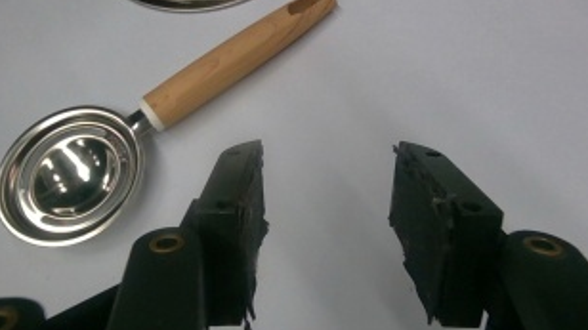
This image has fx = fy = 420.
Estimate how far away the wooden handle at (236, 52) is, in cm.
22.1
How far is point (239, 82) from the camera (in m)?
0.228
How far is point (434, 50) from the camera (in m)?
0.227
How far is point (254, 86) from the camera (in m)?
0.226
